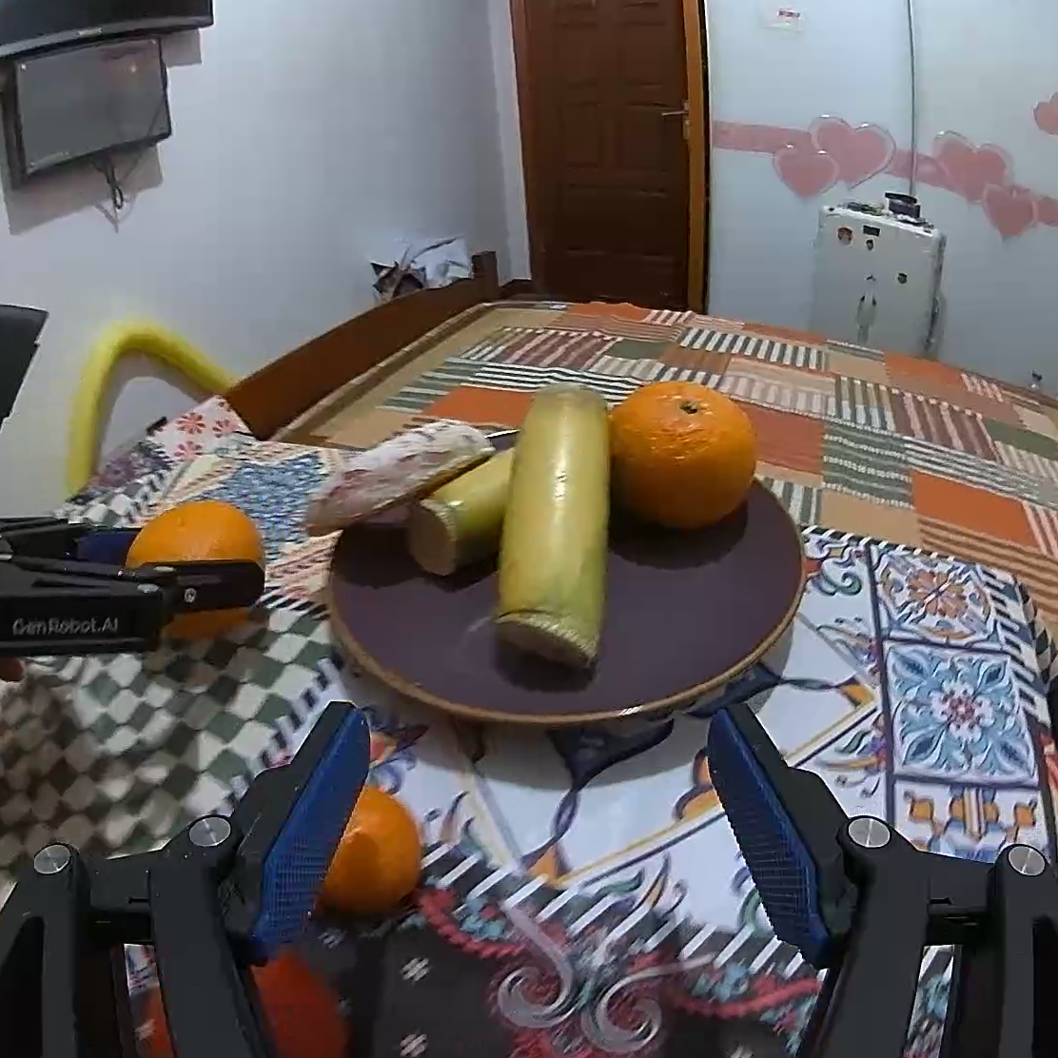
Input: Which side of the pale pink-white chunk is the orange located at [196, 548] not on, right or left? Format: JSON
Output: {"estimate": "right"}
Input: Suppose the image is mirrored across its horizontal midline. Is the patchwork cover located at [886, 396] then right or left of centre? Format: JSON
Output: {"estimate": "right"}
